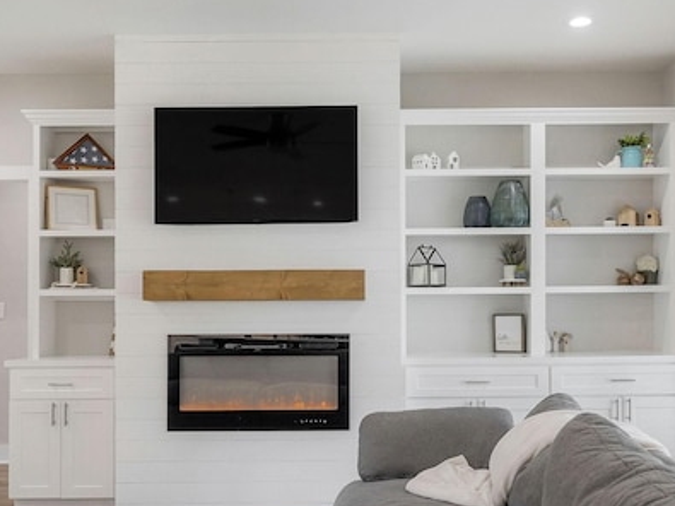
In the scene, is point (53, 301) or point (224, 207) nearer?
point (224, 207)

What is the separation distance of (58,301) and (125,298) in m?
1.00

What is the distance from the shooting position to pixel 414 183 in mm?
5120

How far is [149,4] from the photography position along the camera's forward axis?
4.10 meters

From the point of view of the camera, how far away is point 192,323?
14.6 feet

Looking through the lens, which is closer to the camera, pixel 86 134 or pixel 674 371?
pixel 674 371

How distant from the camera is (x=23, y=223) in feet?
20.7

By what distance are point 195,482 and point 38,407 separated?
1.05m

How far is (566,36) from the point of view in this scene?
4439 mm

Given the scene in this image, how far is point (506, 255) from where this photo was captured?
16.1 ft

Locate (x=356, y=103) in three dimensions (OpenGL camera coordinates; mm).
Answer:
(110, 845, -4459)

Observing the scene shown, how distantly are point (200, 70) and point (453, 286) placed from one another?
2053mm

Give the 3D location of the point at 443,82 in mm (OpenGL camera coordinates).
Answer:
(704, 1123, -5173)

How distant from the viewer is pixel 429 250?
507cm

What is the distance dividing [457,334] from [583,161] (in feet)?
4.62

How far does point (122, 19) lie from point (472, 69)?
2.16 m

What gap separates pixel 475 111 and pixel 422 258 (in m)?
1.01

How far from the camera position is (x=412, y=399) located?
14.4 feet

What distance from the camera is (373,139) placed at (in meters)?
4.45

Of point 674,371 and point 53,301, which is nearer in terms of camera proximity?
point 674,371

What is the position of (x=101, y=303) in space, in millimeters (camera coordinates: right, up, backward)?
(-1558, -338, -5271)
